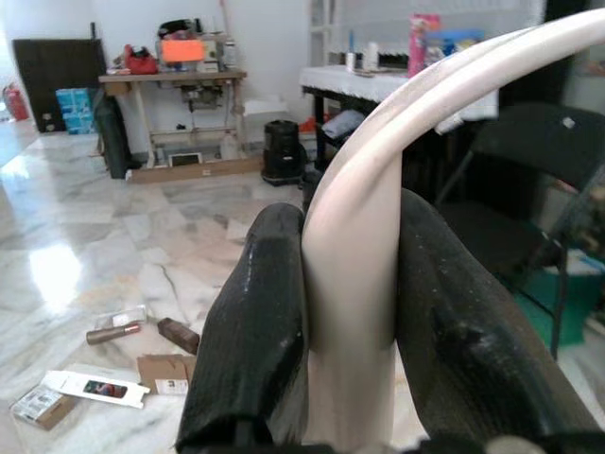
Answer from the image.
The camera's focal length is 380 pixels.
the point at (x=406, y=122) distance to camera - 6.3 centimeters
camera distance difference the point at (x=26, y=365) vs the point at (x=106, y=426) - 18.3 centimeters
direct distance the point at (x=549, y=361)–the point at (x=25, y=426) - 127.2 centimeters
greater camera distance (the point at (x=37, y=344), the point at (x=25, y=426)) - the point at (x=37, y=344)
depth to the point at (x=569, y=217) - 87.2 centimeters
camera-to-point at (x=549, y=361) distance - 7.1 centimeters
